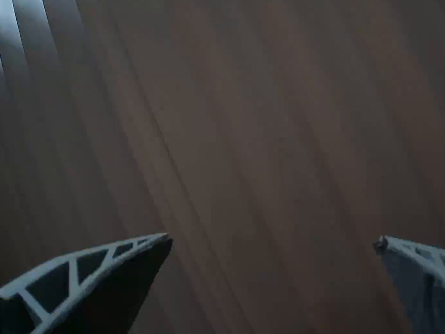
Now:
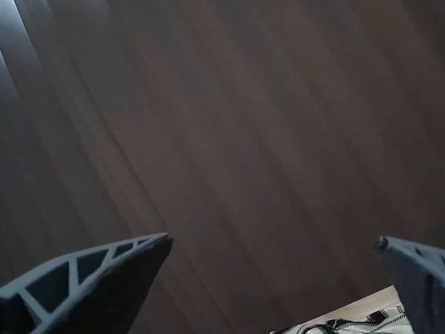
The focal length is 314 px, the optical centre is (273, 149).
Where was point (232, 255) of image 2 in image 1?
[262, 256]
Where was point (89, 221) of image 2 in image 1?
[118, 197]
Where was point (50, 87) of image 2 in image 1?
[92, 53]
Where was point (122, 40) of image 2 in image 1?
[171, 10]
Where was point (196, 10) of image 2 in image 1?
out of view
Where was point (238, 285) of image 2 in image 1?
[264, 289]
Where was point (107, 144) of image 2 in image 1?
[144, 120]
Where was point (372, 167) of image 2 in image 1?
[437, 182]
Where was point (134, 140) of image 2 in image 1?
[173, 119]
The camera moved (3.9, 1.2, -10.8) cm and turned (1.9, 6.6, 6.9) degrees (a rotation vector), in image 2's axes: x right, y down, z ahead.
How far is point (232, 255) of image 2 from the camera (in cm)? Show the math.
Same point in image 1: (262, 256)
Lens distortion: small
With the camera's turn undone = (262, 256) rotated by (-1.9, -6.6, -6.9) degrees = (239, 271)
Parallax in y = 271 - 255 = 16 px
Pixels from centre = 271 - 149 = 122 px
Depth = (focal length * move down - pixels from centre * move ahead) / parallax = (314 * 1.2 - 122 * (-10.8)) / 16 = (376.8 - (-1317.6)) / 16 = 1694.4 / 16 = 105.9 cm
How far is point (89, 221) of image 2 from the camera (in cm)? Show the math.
Same point in image 1: (118, 197)
Lens distortion: too large to triangulate
Depth by eye ~ 118.8 cm
